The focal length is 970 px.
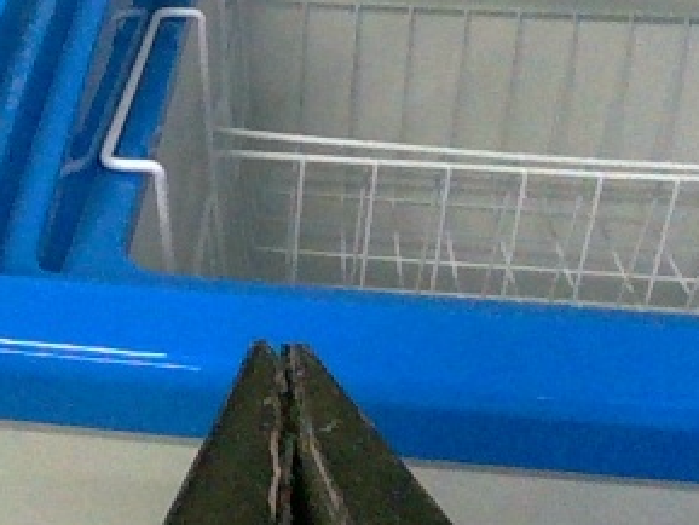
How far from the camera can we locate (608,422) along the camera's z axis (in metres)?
0.213

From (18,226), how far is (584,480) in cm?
15.8

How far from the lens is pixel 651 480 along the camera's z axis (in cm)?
22.8

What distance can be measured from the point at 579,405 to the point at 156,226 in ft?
0.557

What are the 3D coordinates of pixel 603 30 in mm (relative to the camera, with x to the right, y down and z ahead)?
(185, -172, 736)

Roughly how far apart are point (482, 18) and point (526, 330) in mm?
543

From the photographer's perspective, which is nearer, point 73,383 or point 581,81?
point 73,383

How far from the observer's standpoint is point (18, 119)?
27.5 centimetres

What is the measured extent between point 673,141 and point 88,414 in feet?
2.198

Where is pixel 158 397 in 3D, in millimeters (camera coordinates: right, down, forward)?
(-42, 30, 213)

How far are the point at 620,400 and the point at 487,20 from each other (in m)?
0.554

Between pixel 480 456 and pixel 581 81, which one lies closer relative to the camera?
pixel 480 456

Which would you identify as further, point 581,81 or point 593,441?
point 581,81

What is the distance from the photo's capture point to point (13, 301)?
0.705ft

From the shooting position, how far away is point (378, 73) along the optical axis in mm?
746

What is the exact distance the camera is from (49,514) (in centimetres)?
24.1

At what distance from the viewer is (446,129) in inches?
30.70

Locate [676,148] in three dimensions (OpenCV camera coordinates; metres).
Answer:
(0.252, -0.091, 0.800)

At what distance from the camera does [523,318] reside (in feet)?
0.732

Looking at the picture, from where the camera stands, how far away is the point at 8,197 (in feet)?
0.868

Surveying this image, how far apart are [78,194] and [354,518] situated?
23.8 centimetres
